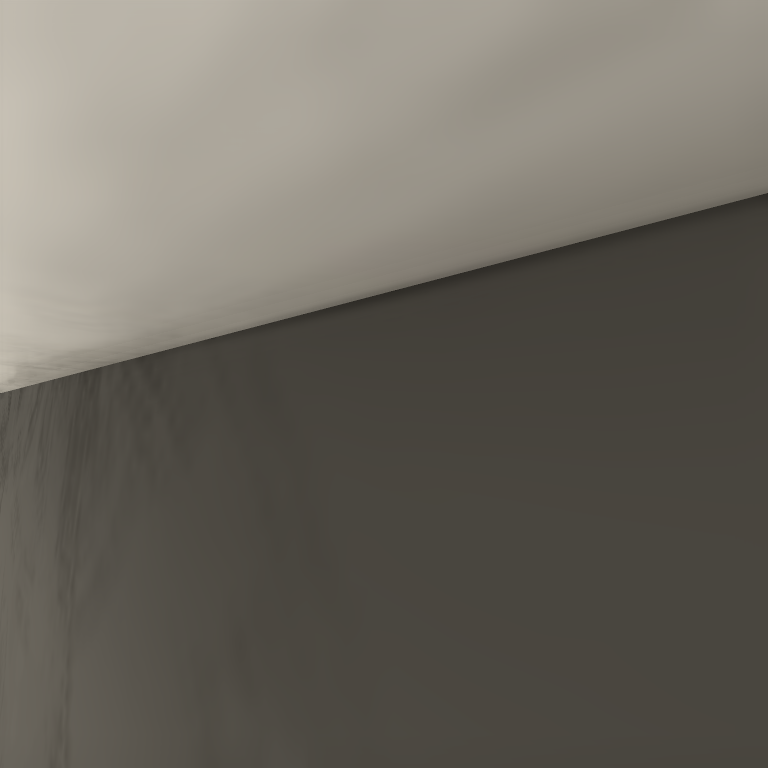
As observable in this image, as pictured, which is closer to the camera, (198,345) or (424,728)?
(424,728)

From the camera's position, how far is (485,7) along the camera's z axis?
69mm

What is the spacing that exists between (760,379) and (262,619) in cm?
25.1

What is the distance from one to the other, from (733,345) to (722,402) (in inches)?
0.56

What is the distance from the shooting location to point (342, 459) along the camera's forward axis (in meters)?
0.22

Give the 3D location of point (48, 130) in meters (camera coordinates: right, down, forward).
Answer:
(-0.077, -0.058, 0.107)

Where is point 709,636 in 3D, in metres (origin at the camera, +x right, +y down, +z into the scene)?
(0.077, 0.060, 0.111)

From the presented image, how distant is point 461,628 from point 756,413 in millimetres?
112

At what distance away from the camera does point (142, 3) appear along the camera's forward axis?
7.2cm

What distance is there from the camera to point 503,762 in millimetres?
145

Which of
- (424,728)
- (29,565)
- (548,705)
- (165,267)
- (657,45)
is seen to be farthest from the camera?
(29,565)

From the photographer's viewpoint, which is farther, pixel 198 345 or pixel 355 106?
pixel 198 345

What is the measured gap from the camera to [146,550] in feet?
1.34

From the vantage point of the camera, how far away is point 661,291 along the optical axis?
0.418ft

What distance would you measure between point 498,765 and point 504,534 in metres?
0.07

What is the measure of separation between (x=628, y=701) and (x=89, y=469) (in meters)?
0.66

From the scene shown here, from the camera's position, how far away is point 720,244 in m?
0.12

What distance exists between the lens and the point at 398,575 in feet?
0.61

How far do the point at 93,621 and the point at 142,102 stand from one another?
584 mm

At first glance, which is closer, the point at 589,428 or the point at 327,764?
the point at 589,428

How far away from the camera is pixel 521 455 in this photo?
0.15m

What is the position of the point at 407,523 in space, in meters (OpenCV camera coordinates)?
(0.009, 0.056, 0.186)

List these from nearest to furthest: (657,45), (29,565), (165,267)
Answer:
(657,45) < (165,267) < (29,565)
